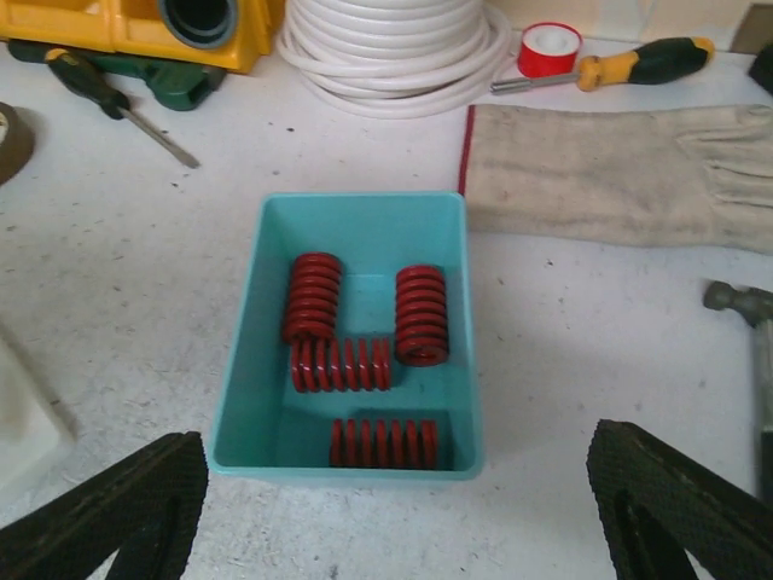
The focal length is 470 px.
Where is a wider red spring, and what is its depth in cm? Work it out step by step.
Location: (423, 317)
Endpoints: (418, 265), (423, 365)
Span in pixels = √((423 − 418)² + (365 − 265)²) = 100 px
True span ≈ 5.7 cm
Depth = focal length × true span / span in pixels = 470 × 5.7 / 100 = 26.8 cm
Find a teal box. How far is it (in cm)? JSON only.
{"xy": [272, 428], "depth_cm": 24.3}
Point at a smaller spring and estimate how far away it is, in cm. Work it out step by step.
Location: (382, 447)
Endpoints: (331, 442), (438, 445)
Span in pixels = √((438 − 331)² + (445 − 442)²) = 107 px
True span ≈ 5.0 cm
Depth = focal length × true span / span in pixels = 470 × 5.0 / 107 = 22.0 cm
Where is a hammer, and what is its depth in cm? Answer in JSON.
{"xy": [753, 302], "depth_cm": 27.1}
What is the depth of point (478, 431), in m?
0.182
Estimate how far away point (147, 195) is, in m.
0.352
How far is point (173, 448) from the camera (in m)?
0.084
